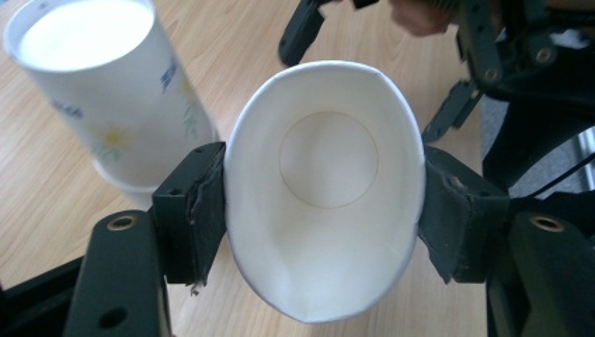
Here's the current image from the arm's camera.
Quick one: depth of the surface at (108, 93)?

~11.3 centimeters

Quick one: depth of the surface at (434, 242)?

~8.7 centimeters

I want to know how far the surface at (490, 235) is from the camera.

~7.2 centimeters

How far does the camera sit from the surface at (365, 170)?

~11.6 centimeters

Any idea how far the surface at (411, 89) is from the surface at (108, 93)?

~31.5 centimeters

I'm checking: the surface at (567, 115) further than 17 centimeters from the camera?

Yes

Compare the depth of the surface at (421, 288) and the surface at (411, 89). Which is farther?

The surface at (411, 89)

